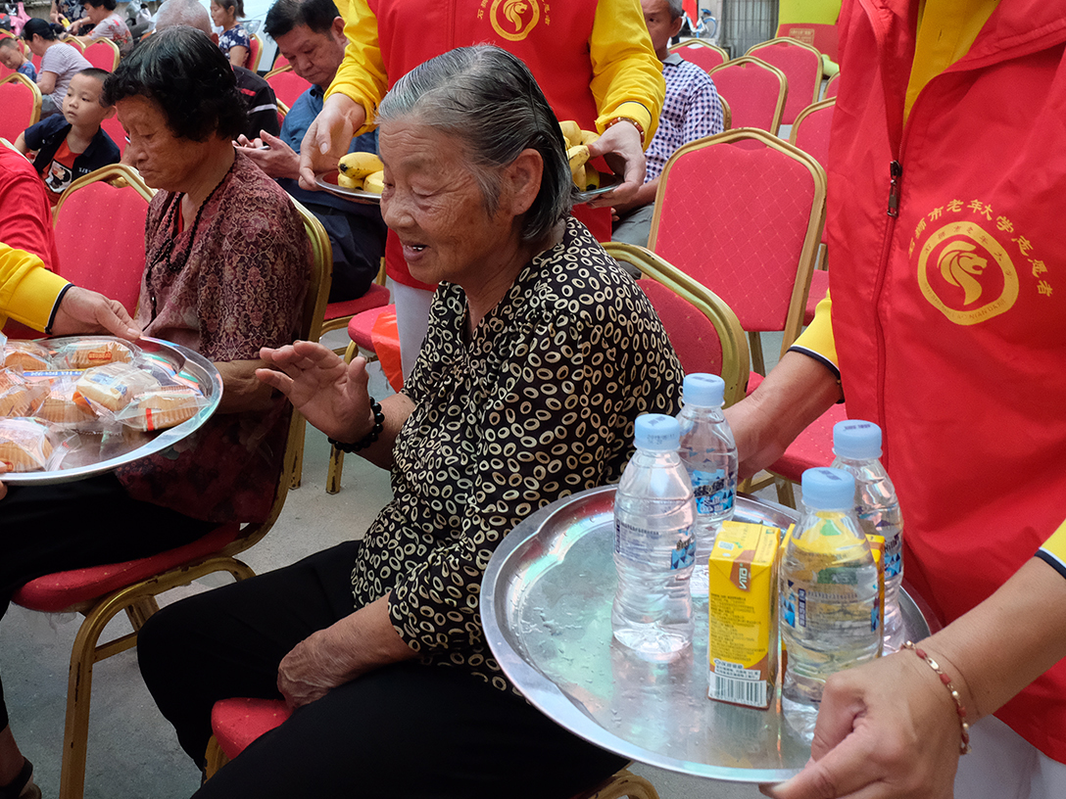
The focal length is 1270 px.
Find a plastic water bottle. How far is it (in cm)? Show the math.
Location: (826, 595)
Endpoints: (811, 733), (837, 469)
Size in pixels = sqrt((837 - 811)^2 + (733 - 469)^2) = 265 px
Real size ≈ 19.9 cm
Distance = focal length * real size / size in pixels = 1270 * 19.9 / 265 = 95.4 cm
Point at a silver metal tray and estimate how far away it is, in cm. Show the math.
Location: (618, 681)
Endpoints: (489, 563), (799, 767)
Size in pixels = sqrt((799 - 489)^2 + (767 - 563)^2) = 371 px
Real size ≈ 30.3 cm
Distance = focal length * real size / size in pixels = 1270 * 30.3 / 371 = 103.7 cm
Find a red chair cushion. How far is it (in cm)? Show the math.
Location: (115, 575)
Endpoints: (19, 604), (241, 530)
Size in pixels = sqrt((241 - 19)^2 + (604 - 530)^2) = 234 px
Real size ≈ 32.5 cm
Distance = focal length * real size / size in pixels = 1270 * 32.5 / 234 = 176.4 cm
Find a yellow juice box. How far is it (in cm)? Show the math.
Location: (745, 613)
Endpoints: (743, 704), (745, 523)
Size in pixels = sqrt((745 - 743)^2 + (704 - 523)^2) = 181 px
Real size ≈ 14.0 cm
Distance = focal length * real size / size in pixels = 1270 * 14.0 / 181 = 98.2 cm
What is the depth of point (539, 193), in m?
1.421
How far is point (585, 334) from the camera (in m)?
1.311
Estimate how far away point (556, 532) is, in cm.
125.1
